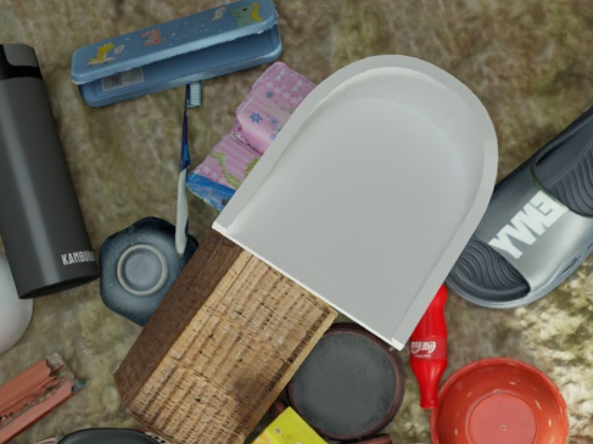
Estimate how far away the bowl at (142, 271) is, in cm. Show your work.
Opposite edges: (166, 220), (108, 308)
True size across the view ~ 10.4 cm
Size in pixels = sqrt((166 - 108)**2 + (308 - 220)**2) = 105 px
Focal length ~ 1120 px
Distance from the camera = focal length * true size / size in pixels = 1120 * 10.4 / 105 = 110.9 cm
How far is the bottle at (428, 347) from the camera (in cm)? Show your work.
Opposite edges: (434, 297), (434, 408)
True size across the view ~ 10.7 cm
Size in pixels = 408 - 297 = 111 px
Distance from the camera = focal length * true size / size in pixels = 1120 * 10.7 / 111 = 108.0 cm
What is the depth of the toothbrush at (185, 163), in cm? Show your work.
Opposite edges: (194, 82), (177, 253)
True size across the view ~ 16.8 cm
Size in pixels = sqrt((194 - 177)**2 + (253 - 82)**2) = 172 px
Distance from the camera = focal length * true size / size in pixels = 1120 * 16.8 / 172 = 109.4 cm
